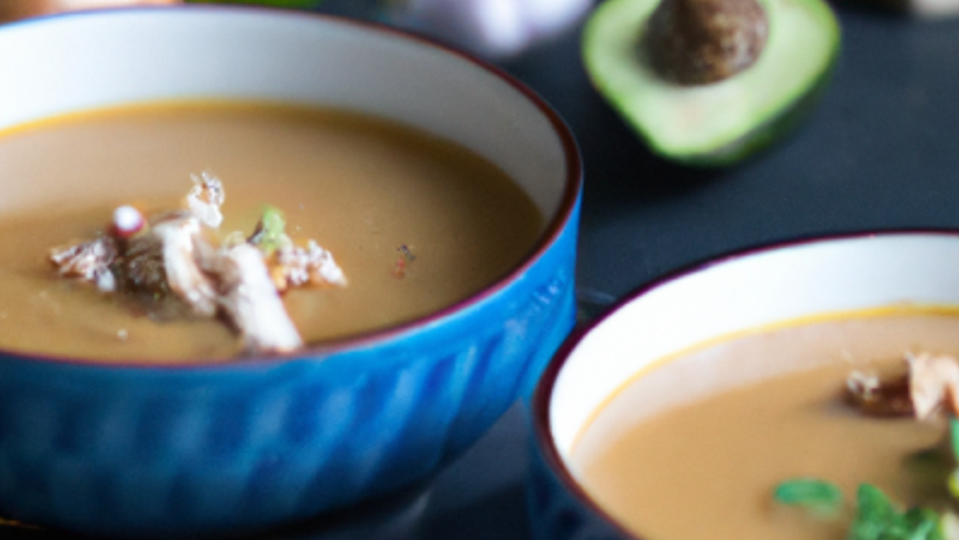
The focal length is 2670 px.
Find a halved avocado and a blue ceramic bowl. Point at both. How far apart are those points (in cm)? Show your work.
Halved avocado: at (724, 100), depth ≈ 66.0 cm
Blue ceramic bowl: at (162, 413), depth ≈ 48.7 cm
Offset in the image plane ≈ 13.9 cm
Depth offset = 66.0 − 48.7 = 17.3 cm
Straight-line distance = √(offset in the image plane² + depth offset²) = √(13.9² + 17.3²) = 22.2 cm
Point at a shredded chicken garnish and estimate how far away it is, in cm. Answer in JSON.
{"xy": [203, 268], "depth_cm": 52.8}
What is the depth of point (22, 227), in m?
0.56
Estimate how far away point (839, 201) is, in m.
0.67
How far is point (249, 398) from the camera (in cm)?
48.8
